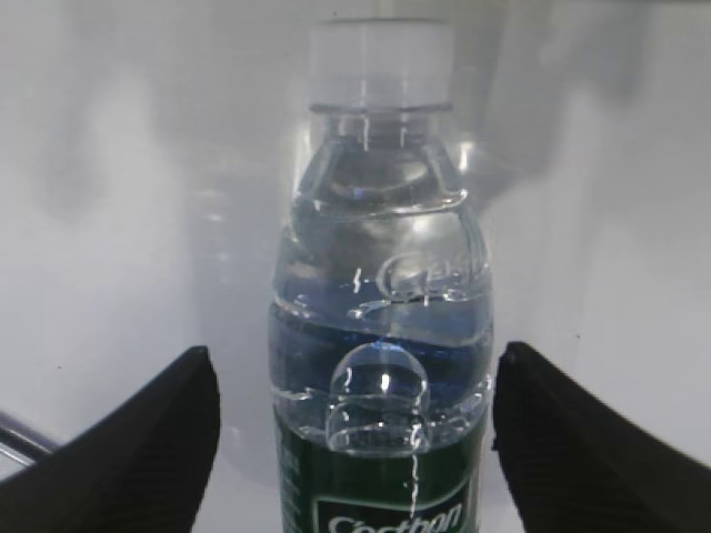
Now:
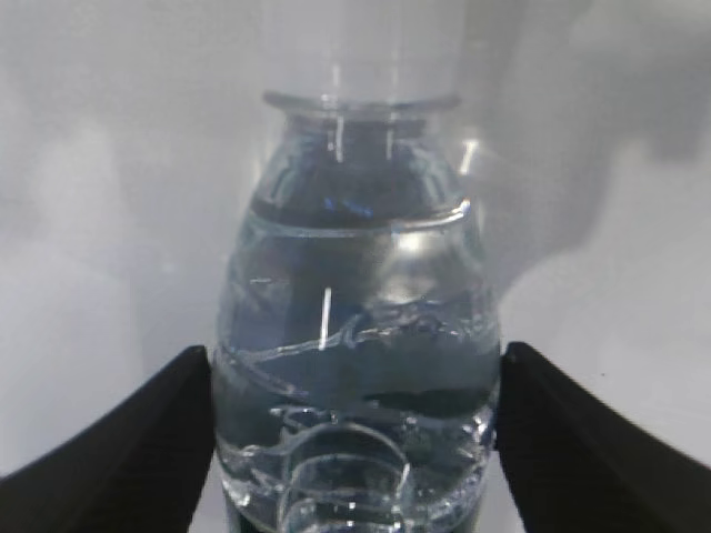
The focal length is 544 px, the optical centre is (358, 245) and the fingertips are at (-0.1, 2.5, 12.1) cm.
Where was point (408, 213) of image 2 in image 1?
[418, 199]
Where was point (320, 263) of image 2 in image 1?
[352, 242]
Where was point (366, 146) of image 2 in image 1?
[385, 140]
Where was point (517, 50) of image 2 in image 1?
[498, 66]
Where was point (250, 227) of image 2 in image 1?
[295, 214]
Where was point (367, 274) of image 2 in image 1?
[388, 250]
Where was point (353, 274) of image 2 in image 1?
[378, 250]
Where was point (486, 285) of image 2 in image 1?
[481, 259]
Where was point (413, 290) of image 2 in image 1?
[424, 263]
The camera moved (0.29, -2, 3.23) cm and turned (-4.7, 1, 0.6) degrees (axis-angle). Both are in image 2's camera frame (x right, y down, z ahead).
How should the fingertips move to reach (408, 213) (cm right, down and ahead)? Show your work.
Match in image 1: (418, 199)
Lens distortion: small
Without the rotation = (418, 199) rotated by (4.7, -1, -0.6) degrees = (408, 153)
Disparity in y = 153 - 213 = -60 px
Pixels from centre = 153 - 245 = -92 px
Depth = (focal length * move down - pixels from centre * move ahead) / disparity = (544 * (-2) - (-92) * 3.23) / (-60) = (-1088 - (-297.16)) / (-60) = -790.84 / (-60) = 13.2 cm
Right of the camera = (x - centre x) * depth / focal length = (408 - 358) * 13.2 / 544 = 1.2 cm
Down from the camera = (y - centre y) * depth / focal length = (213 - 245) * 13.2 / 544 = -0.8 cm
From the fingertips = (right, down, depth) - fingertips = (1.2, -0.8, 13.2) - (-0.1, 2.5, 12.1) = (1.3, -3.3, 1.1) cm
Is that point where the fingertips would close? no
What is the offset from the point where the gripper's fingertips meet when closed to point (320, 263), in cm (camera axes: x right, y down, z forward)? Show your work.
Match in image 1: (352, 242)
Lens distortion: small
Without the rotation = (352, 242) rotated by (4.7, -1, -0.6) degrees = (342, 197)
Disparity in y = 197 - 263 = -66 px
Pixels from centre = 197 - 245 = -48 px
Depth = (focal length * move down - pixels from centre * move ahead) / disparity = (544 * (-2) - (-48) * 3.23) / (-66) = (-1088 - (-155.04)) / (-66) = -932.96 / (-66) = 14.1 cm
Right of the camera = (x - centre x) * depth / focal length = (320 - 358) * 14.1 / 544 = -1.0 cm
Down from the camera = (y - centre y) * depth / focal length = (263 - 245) * 14.1 / 544 = 0.5 cm
From the fingertips = (right, down, depth) - fingertips = (-1.0, 0.5, 14.1) - (-0.1, 2.5, 12.1) = (-0.9, -2.0, 2.0) cm
Is that point where the fingertips would close? no
